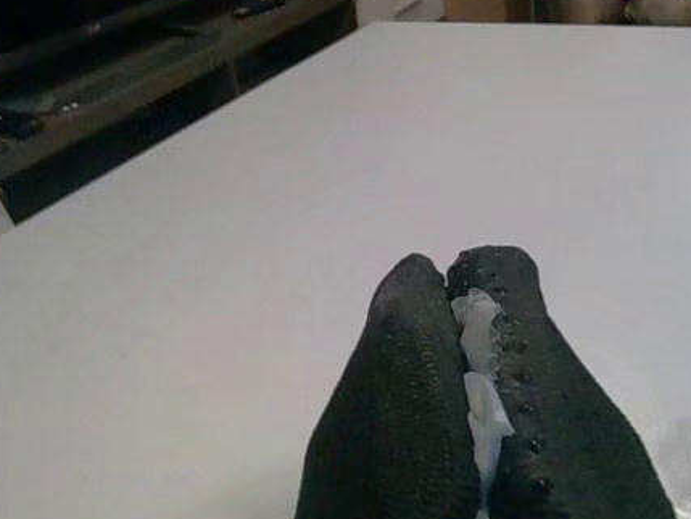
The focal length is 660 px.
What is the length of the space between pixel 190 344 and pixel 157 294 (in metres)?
0.058

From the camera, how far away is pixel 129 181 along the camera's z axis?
543 millimetres

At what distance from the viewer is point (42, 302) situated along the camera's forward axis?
41.2cm

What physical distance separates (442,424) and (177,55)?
115.4cm

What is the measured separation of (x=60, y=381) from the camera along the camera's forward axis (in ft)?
1.136

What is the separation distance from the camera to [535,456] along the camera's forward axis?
61 mm

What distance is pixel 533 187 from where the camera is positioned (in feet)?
1.383

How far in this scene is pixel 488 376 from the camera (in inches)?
2.67

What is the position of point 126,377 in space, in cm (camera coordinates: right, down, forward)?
(-10.8, 5.8, 33.8)

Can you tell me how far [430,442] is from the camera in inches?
2.40

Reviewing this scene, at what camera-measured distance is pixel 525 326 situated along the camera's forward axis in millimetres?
74

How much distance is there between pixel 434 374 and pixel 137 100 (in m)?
1.043

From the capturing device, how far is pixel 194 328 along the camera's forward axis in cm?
36.2

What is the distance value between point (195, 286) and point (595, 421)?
35.1 cm

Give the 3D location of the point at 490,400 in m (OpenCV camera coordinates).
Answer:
(0.014, 0.014, 0.065)

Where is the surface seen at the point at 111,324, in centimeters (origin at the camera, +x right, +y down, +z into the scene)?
(-13.0, 3.6, 37.9)
